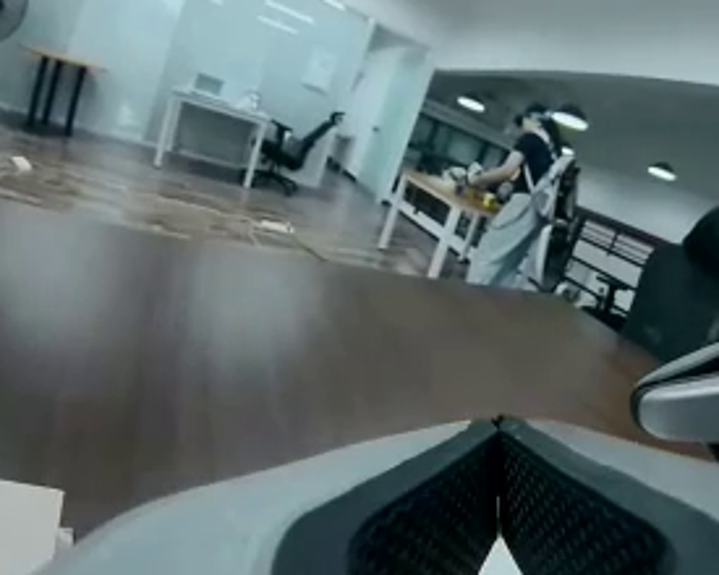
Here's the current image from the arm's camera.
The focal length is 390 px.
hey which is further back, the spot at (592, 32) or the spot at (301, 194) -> The spot at (301, 194).
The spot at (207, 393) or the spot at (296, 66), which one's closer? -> The spot at (207, 393).
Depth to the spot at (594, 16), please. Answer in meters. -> 2.51m.
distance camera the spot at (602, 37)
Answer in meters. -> 2.45m.
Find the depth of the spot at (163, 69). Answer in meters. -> 4.00m.
